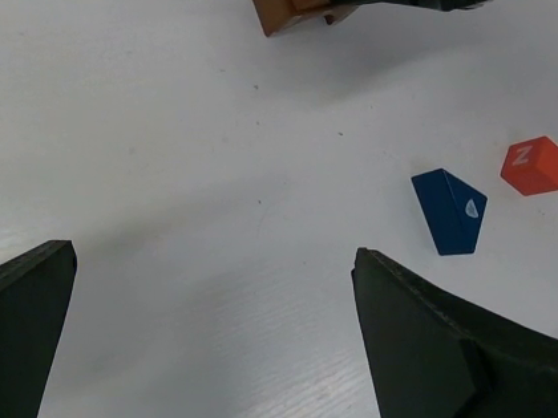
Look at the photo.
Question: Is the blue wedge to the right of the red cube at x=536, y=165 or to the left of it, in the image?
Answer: left

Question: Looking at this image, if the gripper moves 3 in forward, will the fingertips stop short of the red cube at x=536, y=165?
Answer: yes

